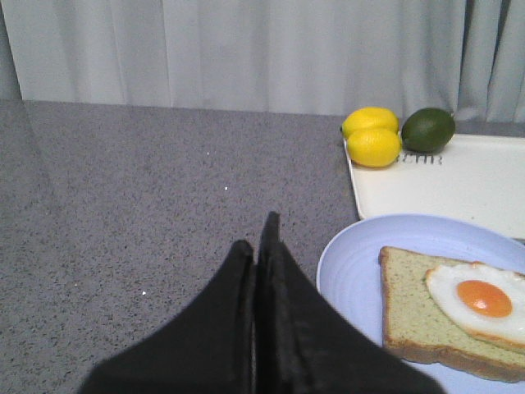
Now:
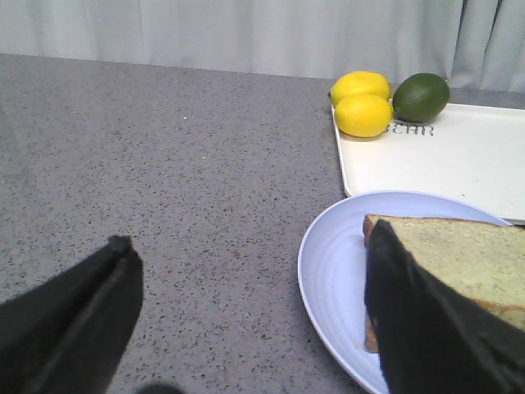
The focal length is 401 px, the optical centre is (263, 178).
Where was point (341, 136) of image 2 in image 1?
[354, 167]
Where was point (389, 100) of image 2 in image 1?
[397, 133]
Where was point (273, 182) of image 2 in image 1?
[291, 209]
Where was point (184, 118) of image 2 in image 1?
[208, 154]
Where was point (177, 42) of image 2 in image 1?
[200, 86]
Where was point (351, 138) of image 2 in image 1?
[363, 168]
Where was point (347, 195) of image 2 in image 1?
[360, 218]
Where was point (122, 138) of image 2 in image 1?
[152, 172]
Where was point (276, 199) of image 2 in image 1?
[294, 223]
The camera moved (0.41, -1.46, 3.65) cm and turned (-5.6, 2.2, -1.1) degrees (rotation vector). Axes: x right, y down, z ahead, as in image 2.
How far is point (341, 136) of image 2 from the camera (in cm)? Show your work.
Match in image 1: (354, 167)
Lens distortion: small
Corrected for the turn = (354, 167) rotated by (5.6, -2.2, 1.1) degrees = (339, 129)
Parallax in y = 129 - 136 = -7 px, too small to triangulate
Depth ≈ 54.1 cm
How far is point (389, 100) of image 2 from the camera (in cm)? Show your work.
Match in image 1: (397, 133)
Lens distortion: small
Corrected for the turn = (397, 133) rotated by (5.6, -2.2, 1.1) degrees = (383, 96)
Parallax in x = 383 - 389 = -6 px, too small to triangulate
Depth ≈ 56.4 cm
